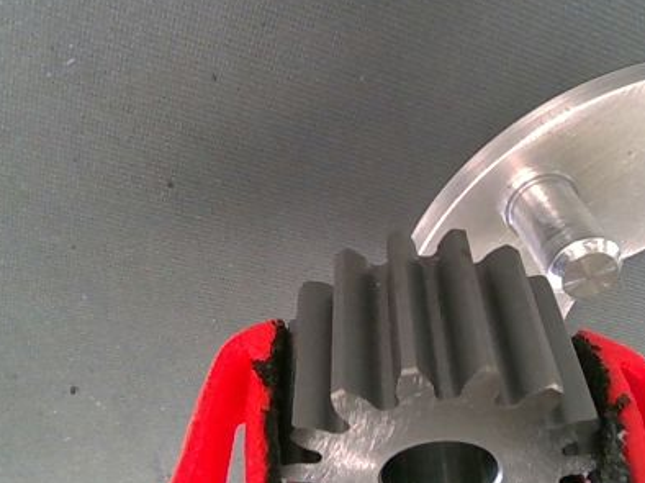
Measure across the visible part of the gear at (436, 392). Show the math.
Real size ≈ 3.7 cm
Edge pixels: (293, 385), (591, 401)
Apparent size = √((591 - 293)² + (401 - 385)²) = 298 px
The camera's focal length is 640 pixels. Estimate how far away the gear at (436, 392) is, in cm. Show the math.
Depth = focal length × real size / apparent size = 640 × 3.7 / 298 = 7.9 cm
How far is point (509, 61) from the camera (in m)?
0.129
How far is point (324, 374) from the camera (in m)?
0.080
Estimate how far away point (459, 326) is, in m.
0.078
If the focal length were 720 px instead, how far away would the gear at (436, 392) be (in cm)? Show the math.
Depth = focal length × real size / apparent size = 720 × 3.7 / 298 = 8.9 cm
